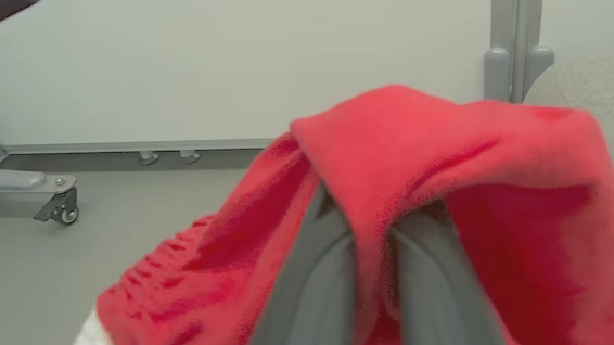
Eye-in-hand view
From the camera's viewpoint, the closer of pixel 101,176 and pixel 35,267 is pixel 35,267.
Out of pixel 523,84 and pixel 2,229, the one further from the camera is pixel 2,229.
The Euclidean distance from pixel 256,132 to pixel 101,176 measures 13.9 in.
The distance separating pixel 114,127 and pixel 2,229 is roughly 10.3 in.
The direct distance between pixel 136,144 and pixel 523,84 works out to 28.3 in.
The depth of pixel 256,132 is 38.8 in.
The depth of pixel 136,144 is 41.4 in.
